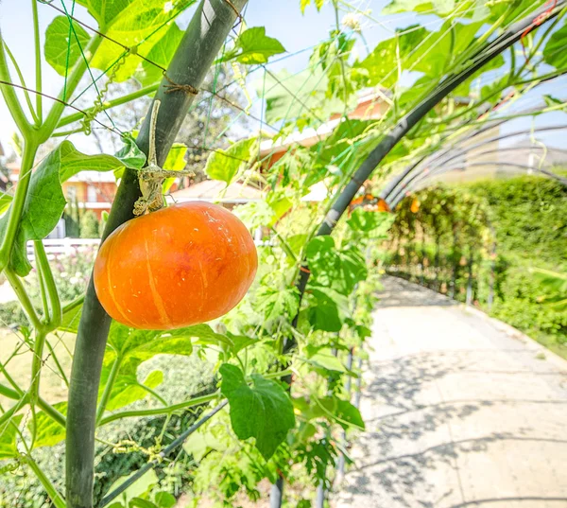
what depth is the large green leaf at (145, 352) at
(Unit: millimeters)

Approximately 754 millimetres

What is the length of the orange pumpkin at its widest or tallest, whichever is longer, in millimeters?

Approximately 163 millimetres

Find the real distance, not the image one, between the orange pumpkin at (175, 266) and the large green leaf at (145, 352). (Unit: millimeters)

Approximately 315 millimetres

